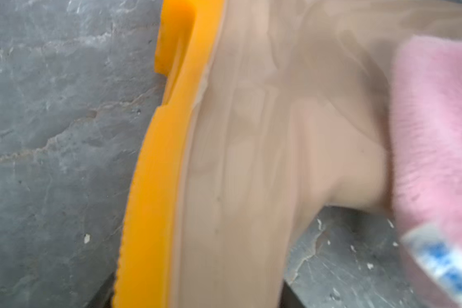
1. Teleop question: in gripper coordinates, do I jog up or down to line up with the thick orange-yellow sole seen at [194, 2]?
Move up.
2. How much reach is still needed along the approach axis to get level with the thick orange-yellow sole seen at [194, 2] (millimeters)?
I'd say 59 mm.
